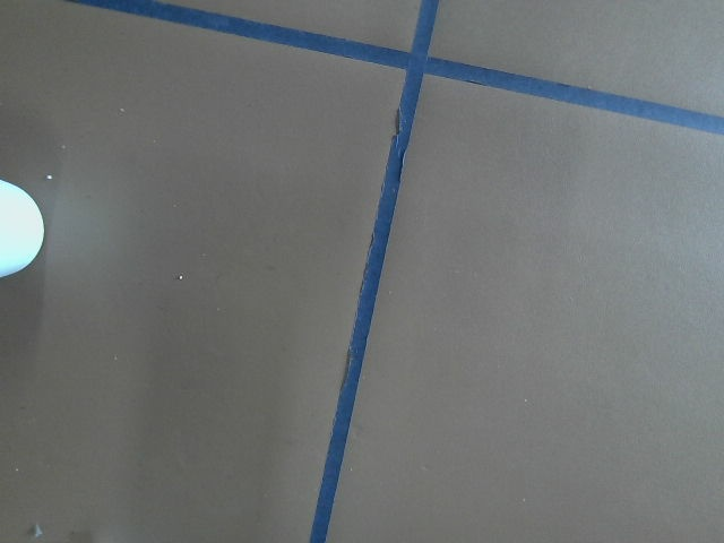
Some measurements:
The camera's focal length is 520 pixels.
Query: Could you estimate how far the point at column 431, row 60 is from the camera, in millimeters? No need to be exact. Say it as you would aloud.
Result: Three hundred fifteen millimetres
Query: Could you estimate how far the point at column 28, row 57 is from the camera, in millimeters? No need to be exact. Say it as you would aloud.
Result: Three hundred fifteen millimetres
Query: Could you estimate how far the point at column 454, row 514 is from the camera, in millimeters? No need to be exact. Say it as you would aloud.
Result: Three hundred thirty-two millimetres
